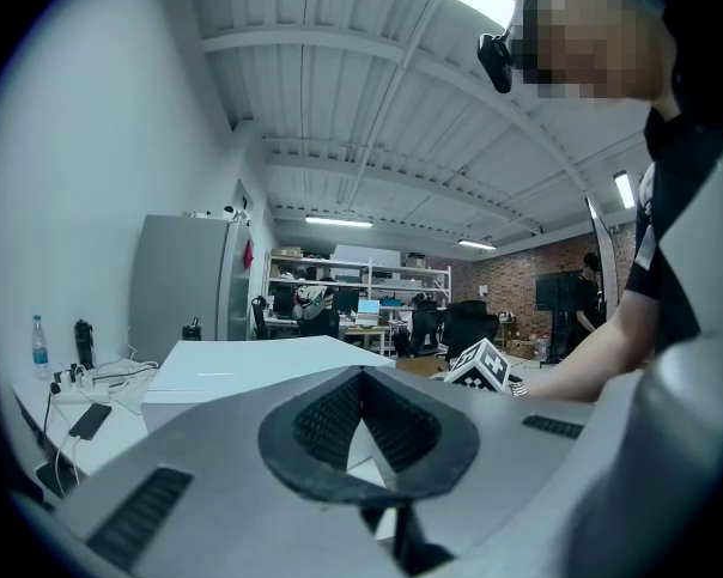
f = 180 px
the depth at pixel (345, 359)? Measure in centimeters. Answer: 39.7
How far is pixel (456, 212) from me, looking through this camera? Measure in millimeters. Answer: 3128
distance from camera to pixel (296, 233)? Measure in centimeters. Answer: 368.7
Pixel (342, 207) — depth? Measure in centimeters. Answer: 330.6
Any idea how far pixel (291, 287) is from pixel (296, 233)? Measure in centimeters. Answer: 118.2
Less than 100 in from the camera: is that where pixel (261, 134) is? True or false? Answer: True.
